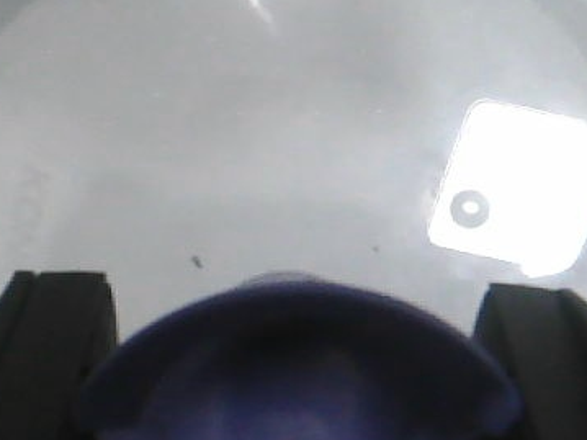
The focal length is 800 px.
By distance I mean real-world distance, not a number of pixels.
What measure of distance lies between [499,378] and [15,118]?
0.12m

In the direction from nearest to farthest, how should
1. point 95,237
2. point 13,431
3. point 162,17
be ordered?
point 13,431 < point 162,17 < point 95,237

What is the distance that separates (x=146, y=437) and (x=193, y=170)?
0.281 ft

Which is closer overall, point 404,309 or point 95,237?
point 404,309

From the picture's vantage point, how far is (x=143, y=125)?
0.544ft

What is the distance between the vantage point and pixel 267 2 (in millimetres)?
154

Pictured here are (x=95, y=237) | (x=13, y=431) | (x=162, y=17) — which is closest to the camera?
(x=13, y=431)

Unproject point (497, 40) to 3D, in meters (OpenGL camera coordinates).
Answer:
(0.041, 0.036, -0.159)

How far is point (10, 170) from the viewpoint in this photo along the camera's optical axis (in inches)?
6.66

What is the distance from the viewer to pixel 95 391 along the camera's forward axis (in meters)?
0.09

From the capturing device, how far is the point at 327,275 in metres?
0.18

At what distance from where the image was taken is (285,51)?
0.16 metres

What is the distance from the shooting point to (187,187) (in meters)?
0.17

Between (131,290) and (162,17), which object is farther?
(131,290)

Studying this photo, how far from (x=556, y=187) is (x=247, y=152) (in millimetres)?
67

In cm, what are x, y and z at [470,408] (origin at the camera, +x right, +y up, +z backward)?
(1.9, -2.1, -9.1)

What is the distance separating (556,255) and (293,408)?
0.10m

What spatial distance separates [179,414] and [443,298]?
103mm

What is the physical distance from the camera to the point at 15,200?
172 millimetres

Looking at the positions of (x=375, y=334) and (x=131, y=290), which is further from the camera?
(x=131, y=290)

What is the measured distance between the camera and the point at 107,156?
169 millimetres

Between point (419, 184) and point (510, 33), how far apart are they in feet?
0.12

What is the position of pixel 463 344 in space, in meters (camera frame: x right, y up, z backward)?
(0.018, -0.013, -0.087)
